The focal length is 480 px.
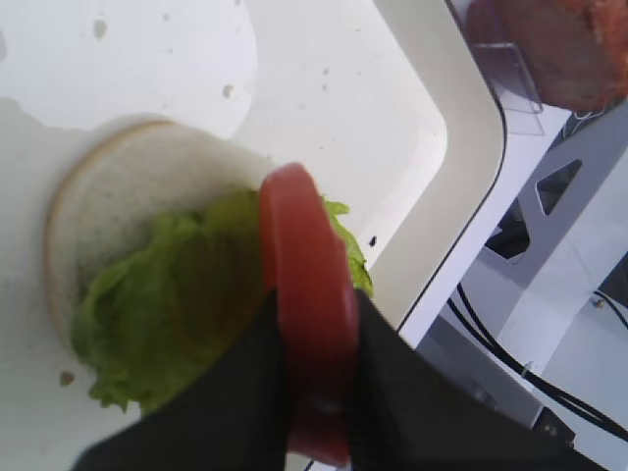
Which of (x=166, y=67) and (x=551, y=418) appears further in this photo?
(x=551, y=418)

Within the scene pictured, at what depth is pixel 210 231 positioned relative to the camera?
0.131 m

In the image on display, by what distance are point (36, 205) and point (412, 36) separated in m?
0.142

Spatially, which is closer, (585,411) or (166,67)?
(166,67)

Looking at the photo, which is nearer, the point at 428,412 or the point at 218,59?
the point at 428,412

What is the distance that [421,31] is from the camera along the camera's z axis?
0.183 meters

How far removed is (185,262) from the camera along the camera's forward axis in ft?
0.413

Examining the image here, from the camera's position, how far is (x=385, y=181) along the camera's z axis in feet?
0.684

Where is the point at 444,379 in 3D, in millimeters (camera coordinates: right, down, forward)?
(21, 27, 77)

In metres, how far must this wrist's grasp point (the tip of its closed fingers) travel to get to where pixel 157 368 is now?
0.042

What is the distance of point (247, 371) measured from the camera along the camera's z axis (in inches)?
3.10

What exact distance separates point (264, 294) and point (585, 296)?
0.481 meters

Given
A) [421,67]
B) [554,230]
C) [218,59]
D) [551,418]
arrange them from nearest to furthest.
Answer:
1. [218,59]
2. [421,67]
3. [551,418]
4. [554,230]

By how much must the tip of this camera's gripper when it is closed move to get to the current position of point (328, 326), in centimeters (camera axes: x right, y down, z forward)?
(0.1, -0.7, -3.1)

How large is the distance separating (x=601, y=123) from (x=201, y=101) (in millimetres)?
304

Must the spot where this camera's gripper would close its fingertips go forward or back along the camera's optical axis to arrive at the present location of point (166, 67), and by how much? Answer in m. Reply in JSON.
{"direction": "forward", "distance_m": 0.020}

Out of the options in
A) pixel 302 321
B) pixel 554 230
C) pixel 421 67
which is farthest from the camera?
pixel 554 230

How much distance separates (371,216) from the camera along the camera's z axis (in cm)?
21.0

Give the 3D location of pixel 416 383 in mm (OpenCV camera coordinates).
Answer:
(16, 26, 75)

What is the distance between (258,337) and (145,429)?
32 millimetres

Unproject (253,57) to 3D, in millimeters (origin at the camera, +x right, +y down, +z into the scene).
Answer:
(-20, -50, 157)

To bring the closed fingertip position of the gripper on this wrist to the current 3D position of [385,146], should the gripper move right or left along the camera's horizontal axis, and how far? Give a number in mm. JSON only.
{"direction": "right", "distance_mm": 29}

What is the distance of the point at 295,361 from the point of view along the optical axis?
92 mm

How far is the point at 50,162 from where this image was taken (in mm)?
130

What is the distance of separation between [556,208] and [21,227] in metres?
0.382

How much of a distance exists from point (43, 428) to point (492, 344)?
31.8 cm

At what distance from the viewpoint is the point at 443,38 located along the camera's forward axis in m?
0.182
